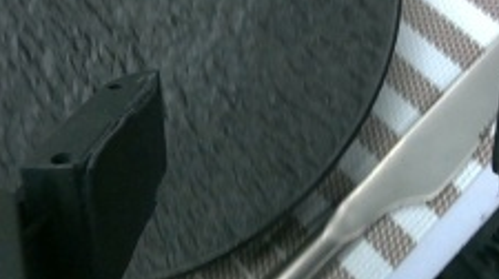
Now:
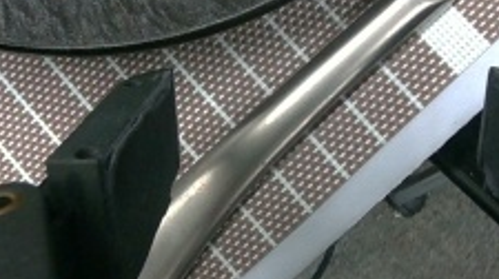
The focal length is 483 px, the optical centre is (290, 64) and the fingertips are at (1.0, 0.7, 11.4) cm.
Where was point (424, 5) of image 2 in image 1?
[342, 239]
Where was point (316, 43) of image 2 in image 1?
[266, 274]
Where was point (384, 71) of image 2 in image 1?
out of view
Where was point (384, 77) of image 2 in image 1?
out of view
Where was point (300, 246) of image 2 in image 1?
out of view
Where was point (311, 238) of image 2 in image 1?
out of view
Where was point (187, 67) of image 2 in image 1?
out of view
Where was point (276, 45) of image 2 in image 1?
out of view
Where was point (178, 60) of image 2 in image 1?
out of view
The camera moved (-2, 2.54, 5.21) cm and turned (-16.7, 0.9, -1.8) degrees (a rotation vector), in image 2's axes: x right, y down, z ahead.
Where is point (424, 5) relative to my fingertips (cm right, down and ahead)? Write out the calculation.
In image 1: (342, 239)
Lens distortion: small
Corrected for the turn = (342, 239) rotated by (16.7, -0.9, 1.8) degrees = (328, 92)
Disparity in x = 328 − 424 = -96 px
Pixels from centre = 328 − 290 = 38 px
Depth = (focal length × move right − pixels from centre × move ahead) ÷ disparity = (483 × (-2) − 38 × 5.21) ÷ (-96) = (-966 − 197.98) ÷ (-96) = -1163.98 ÷ (-96) = 12.1 cm
Right of the camera = (x − centre x) × depth ÷ focal length = (424 − 290) × 12.1 ÷ 483 = 3.4 cm
Down from the camera = (y − centre y) × depth ÷ focal length = (5 − 64) × 12.1 ÷ 483 = -1.5 cm
From the fingertips = (right, down, depth) − fingertips = (3.4, -1.5, 12.1) − (1.0, 0.7, 11.4) = (2.4, -2.2, 0.7) cm
Between the fingers? no
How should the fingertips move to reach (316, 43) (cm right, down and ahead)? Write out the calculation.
In image 1: (266, 274)
Lens distortion: small
Corrected for the turn = (266, 274) rotated by (16.7, -0.9, 1.8) degrees = (256, 121)
Disparity in y = 121 − 43 = 78 px
Pixels from centre = 121 − 64 = 57 px
Depth = (focal length × move down − pixels from centre × move ahead) ÷ disparity = (483 × 2.54 − 57 × 5.21) ÷ 78 = (1226.82 − 296.97) ÷ 78 = 929.85 ÷ 78 = 11.9 cm
Right of the camera = (x − centre x) × depth ÷ focal length = (316 − 290) × 11.9 ÷ 483 = 0.6 cm
Down from the camera = (y − centre y) × depth ÷ focal length = (43 − 64) × 11.9 ÷ 483 = -0.5 cm
From the fingertips = (right, down, depth) − fingertips = (0.6, -0.5, 11.9) − (1.0, 0.7, 11.4) = (-0.4, -1.2, 0.5) cm
Between the fingers? maybe
